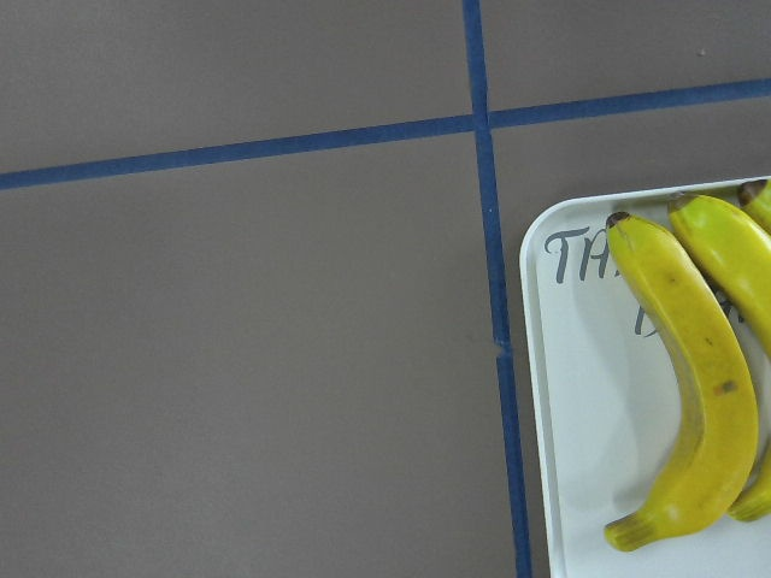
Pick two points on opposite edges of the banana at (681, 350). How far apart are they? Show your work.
Physical size ≈ 16.4 cm
Endpoints: (681, 536), (682, 247)
Size in the image = √((682 - 681)² + (536 - 247)²) = 289 px
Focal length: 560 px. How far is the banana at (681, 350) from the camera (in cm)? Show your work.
Distance from the camera = focal length · physical size / size in the image = 560 · 16.4 / 289 = 31.8 cm
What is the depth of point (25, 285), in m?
0.355
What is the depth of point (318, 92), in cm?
33.3
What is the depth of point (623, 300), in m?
0.332
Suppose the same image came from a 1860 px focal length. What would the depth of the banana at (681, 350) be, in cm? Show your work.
Distance from the camera = focal length · physical size / size in the image = 1860 · 16.4 / 289 = 105.6 cm
